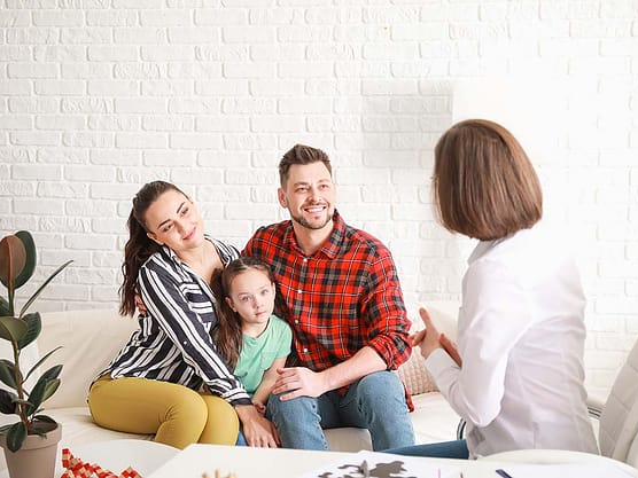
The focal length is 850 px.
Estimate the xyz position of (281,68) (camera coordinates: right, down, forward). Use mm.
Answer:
(-179, -820, 4063)

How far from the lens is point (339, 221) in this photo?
2871 mm

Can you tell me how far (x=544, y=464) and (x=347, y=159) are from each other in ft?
8.70

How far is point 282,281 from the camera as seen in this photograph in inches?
113

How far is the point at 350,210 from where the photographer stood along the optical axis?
4.06 m

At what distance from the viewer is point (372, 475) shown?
1.40 m

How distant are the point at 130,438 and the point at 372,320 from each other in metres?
0.87

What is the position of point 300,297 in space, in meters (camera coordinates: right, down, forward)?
(-0.06, 0.20, 2.83)

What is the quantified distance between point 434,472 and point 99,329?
2.16 metres

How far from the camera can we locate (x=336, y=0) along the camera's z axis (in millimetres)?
3996

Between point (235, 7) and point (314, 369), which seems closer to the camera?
point (314, 369)

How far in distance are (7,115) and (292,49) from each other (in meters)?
1.48

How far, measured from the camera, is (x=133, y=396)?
107 inches

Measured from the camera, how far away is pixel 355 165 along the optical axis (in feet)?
13.2

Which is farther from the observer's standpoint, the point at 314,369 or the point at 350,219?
the point at 350,219

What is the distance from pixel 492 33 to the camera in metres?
3.92

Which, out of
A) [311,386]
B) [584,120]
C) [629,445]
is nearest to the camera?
[629,445]

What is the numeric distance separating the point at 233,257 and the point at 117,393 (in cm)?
63

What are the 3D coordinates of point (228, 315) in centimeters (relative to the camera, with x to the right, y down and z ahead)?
(-30, 26, 282)

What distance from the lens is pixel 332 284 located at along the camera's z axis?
2.79m

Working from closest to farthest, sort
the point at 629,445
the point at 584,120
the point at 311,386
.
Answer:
the point at 629,445
the point at 311,386
the point at 584,120

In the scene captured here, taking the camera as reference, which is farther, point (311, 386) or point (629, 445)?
point (311, 386)

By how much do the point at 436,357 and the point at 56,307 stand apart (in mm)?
2871
